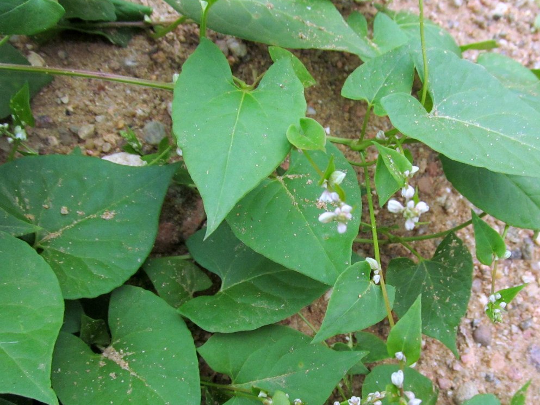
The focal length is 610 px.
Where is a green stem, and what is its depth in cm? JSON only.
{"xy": [377, 243], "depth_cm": 14.0}
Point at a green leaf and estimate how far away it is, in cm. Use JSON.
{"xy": [490, 125], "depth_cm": 14.5}
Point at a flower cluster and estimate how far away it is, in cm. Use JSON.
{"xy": [404, 404], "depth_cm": 12.1}
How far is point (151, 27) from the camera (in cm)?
17.8
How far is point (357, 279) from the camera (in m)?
0.132
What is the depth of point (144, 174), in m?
0.149
